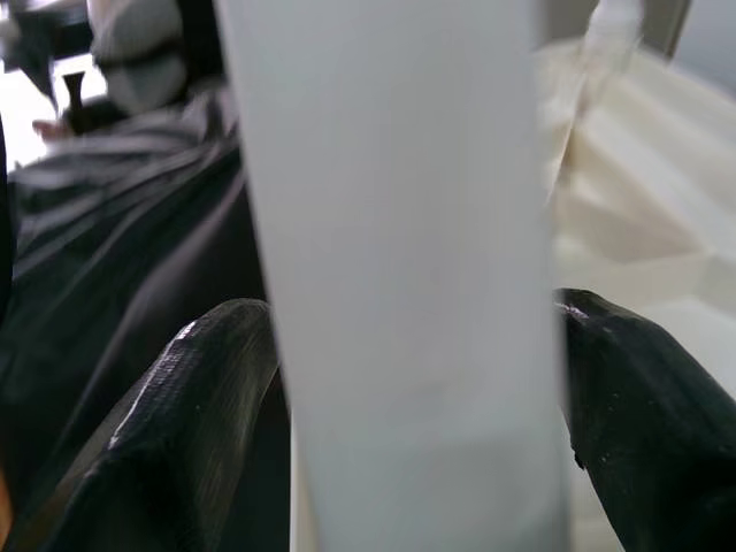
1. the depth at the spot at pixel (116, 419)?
approx. 2.4 inches
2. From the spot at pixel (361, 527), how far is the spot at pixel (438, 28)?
approx. 2.9 inches
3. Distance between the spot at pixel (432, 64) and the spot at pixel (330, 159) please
approx. 0.8 inches
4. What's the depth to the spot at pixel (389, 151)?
approx. 2.6 inches
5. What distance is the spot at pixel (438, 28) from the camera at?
approx. 2.5 inches
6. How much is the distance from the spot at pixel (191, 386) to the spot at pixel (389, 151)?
approx. 1.7 inches
